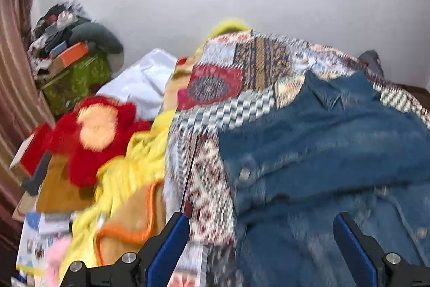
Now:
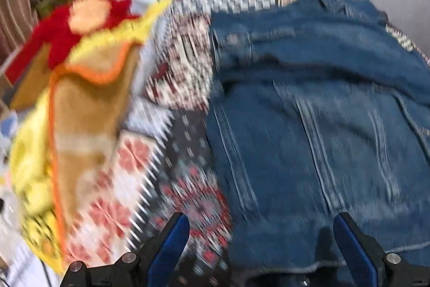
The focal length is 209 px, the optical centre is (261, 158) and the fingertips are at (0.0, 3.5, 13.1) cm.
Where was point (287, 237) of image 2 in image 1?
out of view
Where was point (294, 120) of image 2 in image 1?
[307, 257]
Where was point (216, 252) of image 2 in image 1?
out of view
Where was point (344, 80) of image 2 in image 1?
[347, 194]
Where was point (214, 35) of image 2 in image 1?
[226, 168]
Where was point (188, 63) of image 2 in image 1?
[208, 196]
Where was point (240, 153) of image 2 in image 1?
[268, 285]
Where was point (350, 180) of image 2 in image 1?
out of view
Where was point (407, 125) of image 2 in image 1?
[404, 232]
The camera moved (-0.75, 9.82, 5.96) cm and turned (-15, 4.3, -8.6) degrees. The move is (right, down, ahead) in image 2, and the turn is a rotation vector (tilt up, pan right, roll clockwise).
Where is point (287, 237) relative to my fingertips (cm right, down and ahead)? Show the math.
In image 1: out of view, so can't triangulate
Depth ~ 12.5 cm
Right of the camera ~ 1.6 cm
Down from the camera ~ 5.0 cm
Offset = (right, down, depth) - fingertips = (1.6, 5.0, 12.5) - (0.0, 3.5, 13.1) = (1.6, 1.5, -0.6) cm
If I closed now, would that point be between the fingertips? maybe
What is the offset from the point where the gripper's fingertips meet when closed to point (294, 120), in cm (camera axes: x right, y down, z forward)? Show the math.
In image 1: (307, 257)
Lens distortion: too large to triangulate
Depth ~ 19.2 cm
Right of the camera = (x - centre x) * depth / focal length = (294 - 261) * 19.2 / 209 = 3.0 cm
Down from the camera = (y - centre y) * depth / focal length = (120 - 158) * 19.2 / 209 = -3.5 cm
Offset = (right, down, depth) - fingertips = (3.0, -3.5, 19.2) - (0.0, 3.5, 13.1) = (3.0, -7.0, 6.1) cm
If I closed now, would that point be between the fingertips? no
